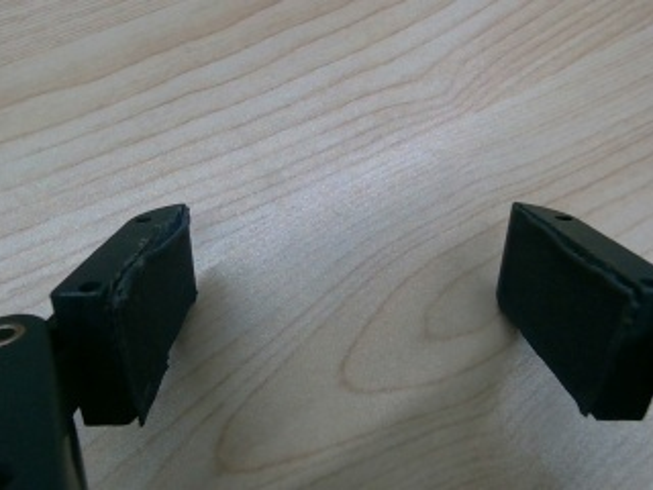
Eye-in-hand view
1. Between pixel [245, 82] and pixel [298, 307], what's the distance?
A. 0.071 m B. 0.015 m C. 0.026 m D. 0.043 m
A.
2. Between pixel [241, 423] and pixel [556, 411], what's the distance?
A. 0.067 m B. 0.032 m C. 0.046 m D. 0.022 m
A.
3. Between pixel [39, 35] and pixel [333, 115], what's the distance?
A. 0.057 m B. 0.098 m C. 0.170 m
B.
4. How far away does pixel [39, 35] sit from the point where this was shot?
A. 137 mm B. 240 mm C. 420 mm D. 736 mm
A.
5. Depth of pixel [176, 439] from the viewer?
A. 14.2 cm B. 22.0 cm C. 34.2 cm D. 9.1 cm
D.
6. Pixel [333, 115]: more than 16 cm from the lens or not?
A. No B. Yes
A.
